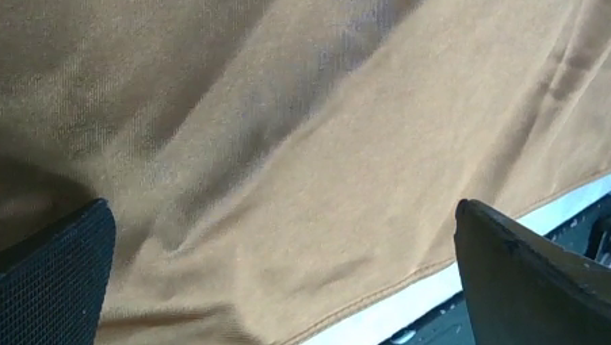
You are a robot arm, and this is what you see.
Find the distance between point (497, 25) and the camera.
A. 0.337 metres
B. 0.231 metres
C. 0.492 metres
B. 0.231 metres
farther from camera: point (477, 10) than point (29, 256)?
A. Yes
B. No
A. Yes
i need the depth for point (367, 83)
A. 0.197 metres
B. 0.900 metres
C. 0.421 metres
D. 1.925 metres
A. 0.197 metres
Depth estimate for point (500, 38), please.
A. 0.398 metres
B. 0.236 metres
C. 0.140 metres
B. 0.236 metres
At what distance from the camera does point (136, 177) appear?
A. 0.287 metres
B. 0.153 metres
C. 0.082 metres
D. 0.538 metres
B. 0.153 metres
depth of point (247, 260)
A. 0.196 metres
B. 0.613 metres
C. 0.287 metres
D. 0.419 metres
A. 0.196 metres
